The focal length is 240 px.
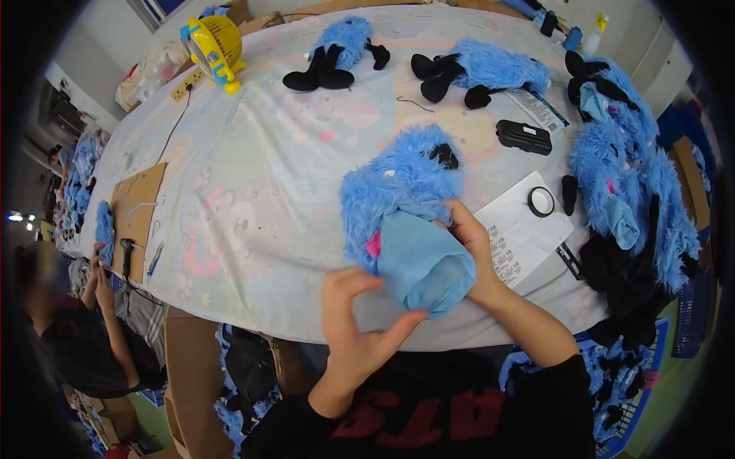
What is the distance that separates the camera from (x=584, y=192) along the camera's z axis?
0.859ft

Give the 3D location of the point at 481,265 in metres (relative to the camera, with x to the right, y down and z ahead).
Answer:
(0.111, 0.038, 0.212)

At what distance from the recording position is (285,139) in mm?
407

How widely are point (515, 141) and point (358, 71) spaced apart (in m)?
0.351

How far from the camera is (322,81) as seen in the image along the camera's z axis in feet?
1.370

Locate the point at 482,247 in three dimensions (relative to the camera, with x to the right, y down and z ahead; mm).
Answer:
(111, 21, 212)

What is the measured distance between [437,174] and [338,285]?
0.183m

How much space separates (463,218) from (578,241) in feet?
0.840

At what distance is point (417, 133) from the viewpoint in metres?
0.295

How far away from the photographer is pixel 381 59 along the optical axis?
407 millimetres

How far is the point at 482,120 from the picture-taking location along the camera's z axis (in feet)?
1.158

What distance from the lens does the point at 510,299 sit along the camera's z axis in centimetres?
22.0

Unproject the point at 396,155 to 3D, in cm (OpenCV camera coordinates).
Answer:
(3.6, -9.7, 31.0)

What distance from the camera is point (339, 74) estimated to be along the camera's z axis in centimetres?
40.5

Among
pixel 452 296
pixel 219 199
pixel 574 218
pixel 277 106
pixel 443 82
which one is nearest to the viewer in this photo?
pixel 452 296

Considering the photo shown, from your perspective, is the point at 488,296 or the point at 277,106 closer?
the point at 488,296

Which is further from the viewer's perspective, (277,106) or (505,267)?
(277,106)

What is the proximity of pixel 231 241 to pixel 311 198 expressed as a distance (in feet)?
0.547

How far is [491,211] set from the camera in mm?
310

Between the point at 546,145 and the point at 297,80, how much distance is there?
1.630 ft

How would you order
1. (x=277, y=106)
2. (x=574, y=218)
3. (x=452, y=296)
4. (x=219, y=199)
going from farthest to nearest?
(x=277, y=106) > (x=219, y=199) > (x=574, y=218) > (x=452, y=296)

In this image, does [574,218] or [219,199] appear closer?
[574,218]

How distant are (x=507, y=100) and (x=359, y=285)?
43.8 cm
